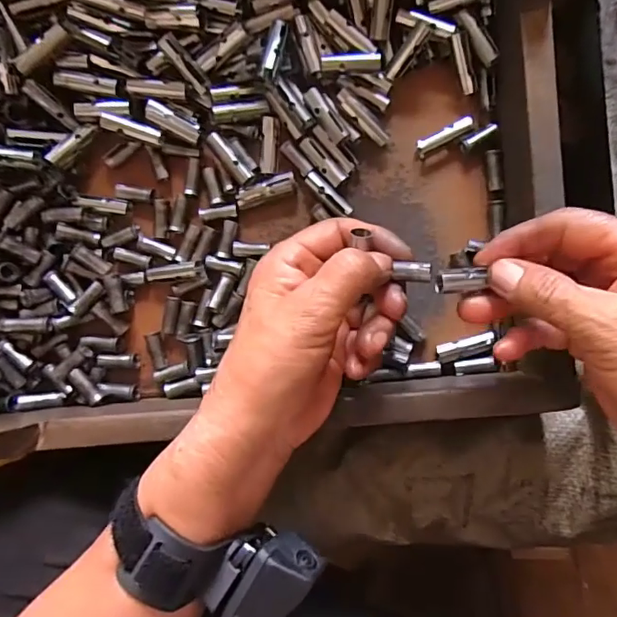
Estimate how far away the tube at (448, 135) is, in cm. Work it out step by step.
Endpoints: (416, 152), (473, 118)
Real size ≈ 4.3 cm
Size in pixels = √((473 - 416)² + (152 - 118)²) = 66 px
Focal length ≈ 510 px
Depth = focal length × real size / size in pixels = 510 × 4.3 / 66 = 33.2 cm
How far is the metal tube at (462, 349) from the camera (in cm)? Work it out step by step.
Endpoints: (436, 356), (496, 339)
Real size ≈ 4.0 cm
Size in pixels = √((496 - 436)² + (356 - 339)²) = 62 px
Depth = focal length × real size / size in pixels = 510 × 4.0 / 62 = 32.9 cm
